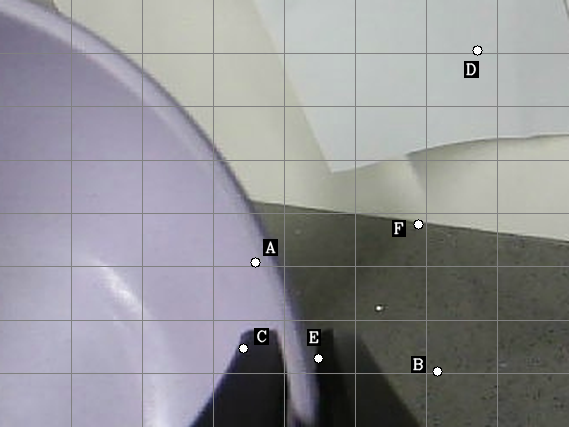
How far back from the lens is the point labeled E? 10.8 cm
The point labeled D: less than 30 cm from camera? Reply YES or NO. NO
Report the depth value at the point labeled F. 78.3 cm
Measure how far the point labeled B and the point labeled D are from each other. 23.2 cm
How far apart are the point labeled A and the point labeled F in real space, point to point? 66.9 cm
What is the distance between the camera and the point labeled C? 10.9 cm
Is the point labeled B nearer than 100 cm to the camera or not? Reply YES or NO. YES
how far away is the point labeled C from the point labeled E 1.0 cm
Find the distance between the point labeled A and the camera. 12.7 cm
